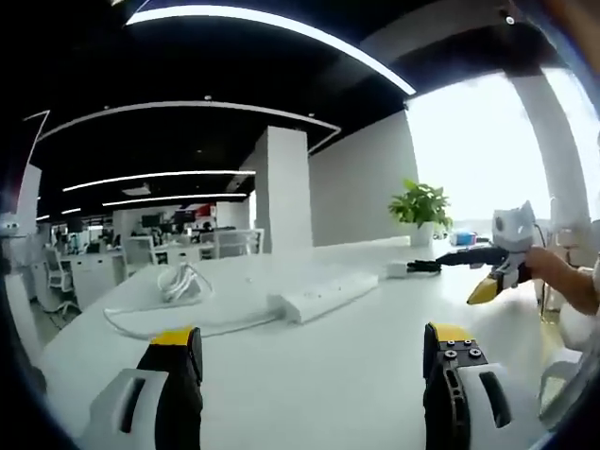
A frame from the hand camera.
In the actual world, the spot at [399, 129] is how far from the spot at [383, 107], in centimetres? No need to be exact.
Estimated: 51 centimetres.
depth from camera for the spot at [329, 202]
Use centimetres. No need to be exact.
360 centimetres from the camera.
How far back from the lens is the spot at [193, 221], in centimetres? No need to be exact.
I'd say 457 centimetres.
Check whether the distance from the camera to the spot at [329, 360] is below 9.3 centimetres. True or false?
False.
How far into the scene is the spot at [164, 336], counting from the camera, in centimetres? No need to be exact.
The spot at [164, 336] sits about 8 centimetres away.
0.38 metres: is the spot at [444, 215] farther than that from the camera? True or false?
True.
